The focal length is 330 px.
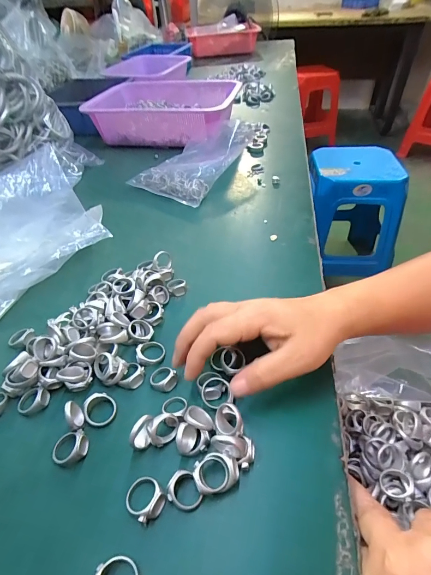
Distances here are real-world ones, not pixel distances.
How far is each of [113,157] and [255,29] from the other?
1.105 m

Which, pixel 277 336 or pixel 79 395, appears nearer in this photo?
pixel 277 336

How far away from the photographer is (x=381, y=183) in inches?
41.51

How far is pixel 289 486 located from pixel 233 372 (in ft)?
0.299

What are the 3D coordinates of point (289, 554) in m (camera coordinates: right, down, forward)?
(0.045, 0.161, 0.200)

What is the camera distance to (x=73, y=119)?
767mm

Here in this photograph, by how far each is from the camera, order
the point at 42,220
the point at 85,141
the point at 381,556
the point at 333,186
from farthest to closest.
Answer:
the point at 333,186 > the point at 85,141 > the point at 42,220 > the point at 381,556

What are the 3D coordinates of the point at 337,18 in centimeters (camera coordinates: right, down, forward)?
(68.5, -150.4, 185.6)

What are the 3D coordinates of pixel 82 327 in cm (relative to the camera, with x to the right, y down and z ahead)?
(-12.6, 3.8, 31.5)

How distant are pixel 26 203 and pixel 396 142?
2.598m

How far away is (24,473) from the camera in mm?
239

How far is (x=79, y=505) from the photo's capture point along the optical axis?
0.223 meters

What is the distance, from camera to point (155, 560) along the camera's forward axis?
0.200m

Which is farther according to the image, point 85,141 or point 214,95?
point 214,95

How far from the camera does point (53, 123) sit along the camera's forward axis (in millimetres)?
607

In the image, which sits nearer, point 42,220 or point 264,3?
point 42,220

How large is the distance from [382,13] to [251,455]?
204.4 cm

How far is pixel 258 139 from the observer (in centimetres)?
67.9

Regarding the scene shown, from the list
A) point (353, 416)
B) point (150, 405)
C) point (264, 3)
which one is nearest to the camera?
point (150, 405)

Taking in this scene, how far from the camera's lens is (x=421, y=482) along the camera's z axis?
0.273m

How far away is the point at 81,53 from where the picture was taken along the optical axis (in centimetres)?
111.8

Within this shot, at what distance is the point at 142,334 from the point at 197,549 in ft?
0.589

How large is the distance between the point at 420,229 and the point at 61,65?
159.4cm
